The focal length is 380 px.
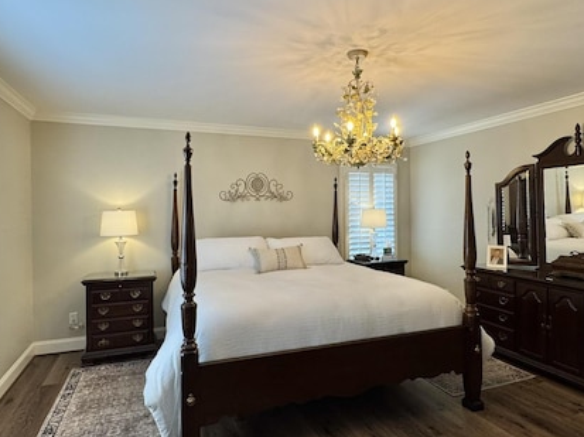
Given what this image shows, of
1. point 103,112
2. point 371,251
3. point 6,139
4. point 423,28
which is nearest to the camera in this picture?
point 423,28

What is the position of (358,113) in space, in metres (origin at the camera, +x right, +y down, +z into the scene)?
(0.48, -0.76, 2.77)

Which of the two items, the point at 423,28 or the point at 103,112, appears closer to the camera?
the point at 423,28

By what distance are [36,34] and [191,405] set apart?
2375 mm

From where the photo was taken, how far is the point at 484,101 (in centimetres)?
376

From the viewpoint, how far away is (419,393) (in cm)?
309

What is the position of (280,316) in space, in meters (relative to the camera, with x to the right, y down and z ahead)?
(-0.07, 0.61, 2.38)

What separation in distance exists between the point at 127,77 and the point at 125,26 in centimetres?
90

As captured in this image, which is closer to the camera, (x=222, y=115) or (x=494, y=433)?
(x=494, y=433)

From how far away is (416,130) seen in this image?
515cm

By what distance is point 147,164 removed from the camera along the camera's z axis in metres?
4.35

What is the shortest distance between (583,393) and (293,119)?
365cm

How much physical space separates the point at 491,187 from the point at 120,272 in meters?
4.30

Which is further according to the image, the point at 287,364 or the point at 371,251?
the point at 371,251

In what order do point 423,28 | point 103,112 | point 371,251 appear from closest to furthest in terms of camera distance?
point 423,28, point 103,112, point 371,251

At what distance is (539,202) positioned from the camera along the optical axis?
12.4 ft

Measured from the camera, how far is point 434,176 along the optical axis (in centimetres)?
533

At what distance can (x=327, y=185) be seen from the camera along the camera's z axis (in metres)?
5.24

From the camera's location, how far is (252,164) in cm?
483

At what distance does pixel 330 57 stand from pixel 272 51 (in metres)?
0.41

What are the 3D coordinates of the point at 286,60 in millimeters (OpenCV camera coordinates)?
(-42, -1108, 2651)

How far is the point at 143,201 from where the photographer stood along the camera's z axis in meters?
4.34

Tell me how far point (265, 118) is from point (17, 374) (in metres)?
3.45
